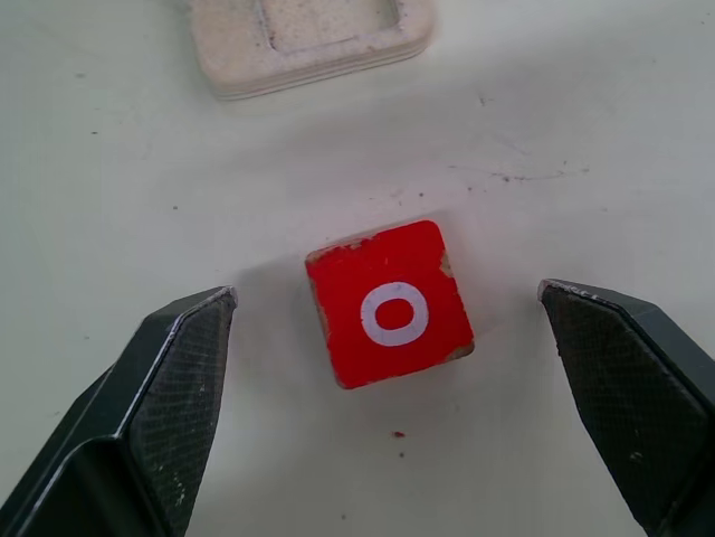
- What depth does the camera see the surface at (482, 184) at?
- 10.7cm
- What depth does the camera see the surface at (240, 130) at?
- 10.9cm
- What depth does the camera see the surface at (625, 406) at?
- 7.1cm
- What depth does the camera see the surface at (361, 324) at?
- 9.3cm
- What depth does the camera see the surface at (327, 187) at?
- 10.8cm
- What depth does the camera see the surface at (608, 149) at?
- 10.6cm
